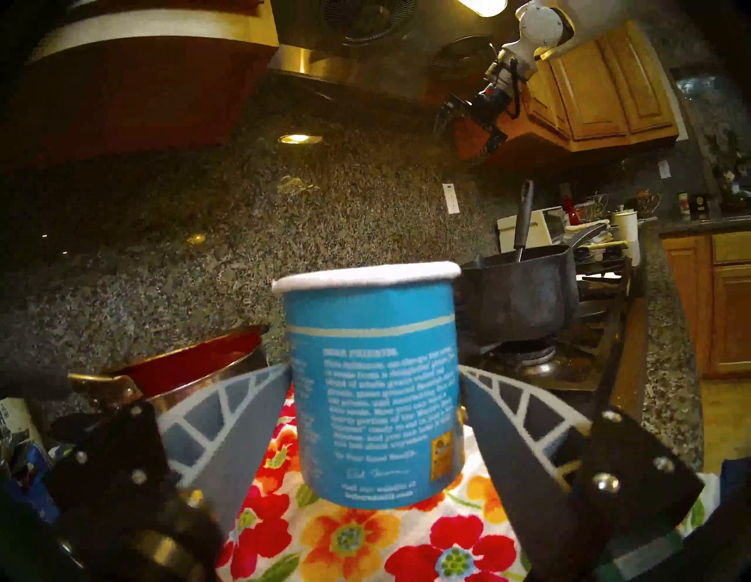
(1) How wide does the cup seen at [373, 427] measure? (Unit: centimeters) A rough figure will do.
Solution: About 6 cm
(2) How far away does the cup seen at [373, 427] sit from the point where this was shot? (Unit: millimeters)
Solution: About 90 mm
